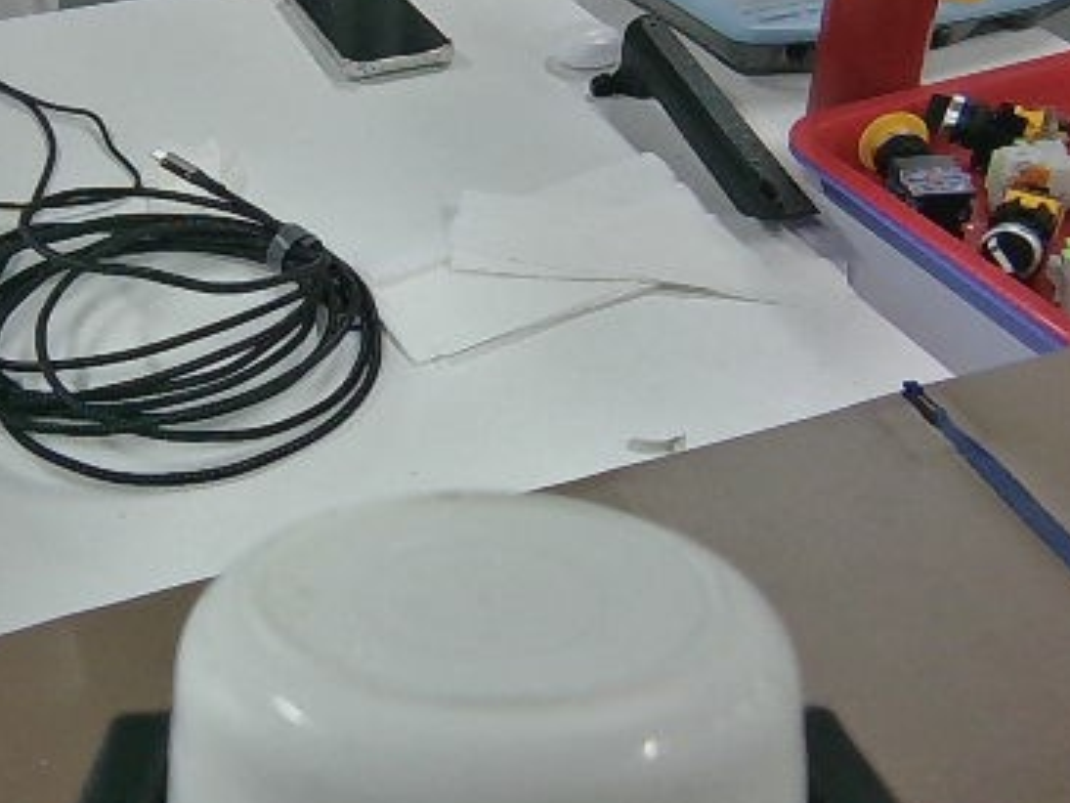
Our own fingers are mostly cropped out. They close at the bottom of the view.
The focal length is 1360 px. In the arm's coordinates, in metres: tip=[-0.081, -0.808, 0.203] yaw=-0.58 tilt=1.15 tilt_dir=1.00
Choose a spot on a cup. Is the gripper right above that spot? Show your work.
Cup: at (488, 731)
Going straight down, the gripper lands at: (466, 774)
Error right in the picture ≈ 0.000 m
Error up in the picture ≈ -0.035 m (measured in the arm's xy plane; from this camera angle, the point appears above the landing spot)
Picture right, in the arm's axes = (cos(yaw), sin(yaw)) = (cos(-0.58), sin(-0.58)) = (0.836, -0.548)
Picture up, in the arm's axes = (-sin(yaw), cos(yaw)) = (0.548, 0.836)
Move = error right × picture right + error up × picture up = 0.000 × (0.836, -0.548) + (-0.035) × (0.548, 0.836) = (-0.019, -0.029) m
Goal = tip + move = (-0.081, -0.808) + (-0.019, -0.029) = (-0.100, -0.837) m
Length of the move = √((-0.019)² + (-0.029)²) = 0.035 m
Lined up (within 0.02 m)? 0.035 ≥ 0.02, so no
